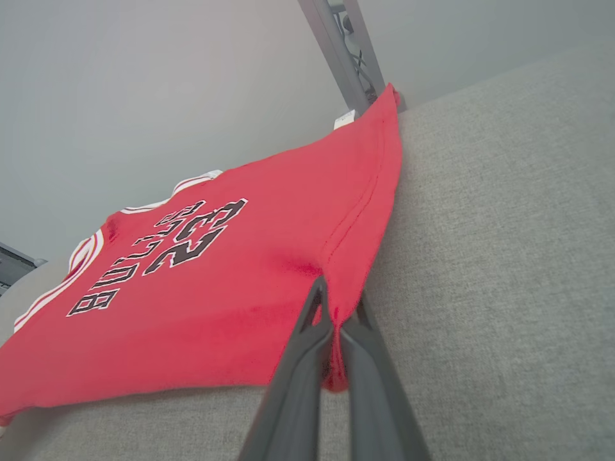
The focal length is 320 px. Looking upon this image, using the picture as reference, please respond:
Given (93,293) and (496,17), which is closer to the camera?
(93,293)

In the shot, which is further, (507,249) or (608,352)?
(507,249)

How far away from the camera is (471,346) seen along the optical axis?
12.5 cm

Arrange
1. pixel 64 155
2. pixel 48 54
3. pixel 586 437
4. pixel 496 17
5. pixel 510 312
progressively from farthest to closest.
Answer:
pixel 64 155
pixel 48 54
pixel 496 17
pixel 510 312
pixel 586 437

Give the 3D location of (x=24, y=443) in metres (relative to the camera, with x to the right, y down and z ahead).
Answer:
(-0.216, 0.162, 0.234)

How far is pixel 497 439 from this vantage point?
102 millimetres

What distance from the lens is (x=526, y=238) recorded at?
0.470ft

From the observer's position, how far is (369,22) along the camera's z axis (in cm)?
45.9

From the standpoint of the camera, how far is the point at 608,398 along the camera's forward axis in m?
0.094

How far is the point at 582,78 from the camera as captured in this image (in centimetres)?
19.8

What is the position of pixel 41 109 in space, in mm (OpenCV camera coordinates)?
(-446, -203, 569)

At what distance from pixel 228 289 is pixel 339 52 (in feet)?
1.439

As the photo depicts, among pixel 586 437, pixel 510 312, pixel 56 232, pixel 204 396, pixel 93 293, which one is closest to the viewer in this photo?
pixel 586 437

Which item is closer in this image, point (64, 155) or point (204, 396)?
point (204, 396)

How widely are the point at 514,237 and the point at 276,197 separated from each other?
6.63 inches

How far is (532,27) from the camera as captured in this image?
1.409 ft

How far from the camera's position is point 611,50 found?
0.205 m

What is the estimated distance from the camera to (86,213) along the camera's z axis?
77.0 cm

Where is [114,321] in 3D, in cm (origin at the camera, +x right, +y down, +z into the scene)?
(-13.2, 6.3, 22.2)

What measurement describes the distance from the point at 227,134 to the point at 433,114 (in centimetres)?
43.5

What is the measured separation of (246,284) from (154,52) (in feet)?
1.562

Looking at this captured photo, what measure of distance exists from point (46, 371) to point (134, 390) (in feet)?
0.265

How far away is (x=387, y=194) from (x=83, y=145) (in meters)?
0.662
